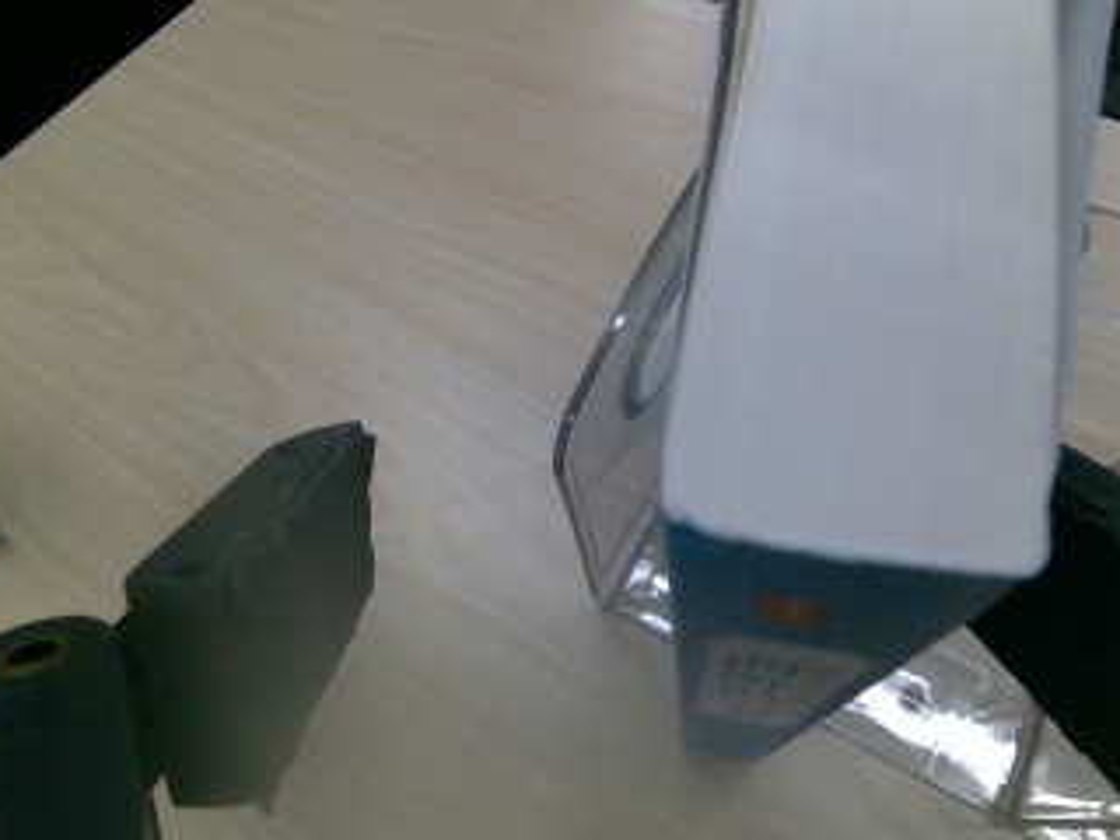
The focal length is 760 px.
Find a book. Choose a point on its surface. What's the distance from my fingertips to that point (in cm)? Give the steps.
Where the fingertips would meet: pixel (647, 463), depth ≈ 11.2 cm
Book: pixel (859, 467), depth ≈ 5.7 cm
Forward = object depth - fingertip depth = 5.7 - 11.2 = -5.5 cm
Right of the fingertips ≈ 1.2 cm
Down from the fingertips ≈ -0.3 cm
Straight-line distance = √(forward² + right² + down²) = √((-5.5)² + 1.2² + (-0.3)²) = 5.6 cm
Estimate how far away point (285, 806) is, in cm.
27.9
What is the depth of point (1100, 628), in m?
0.071
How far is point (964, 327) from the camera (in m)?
0.061
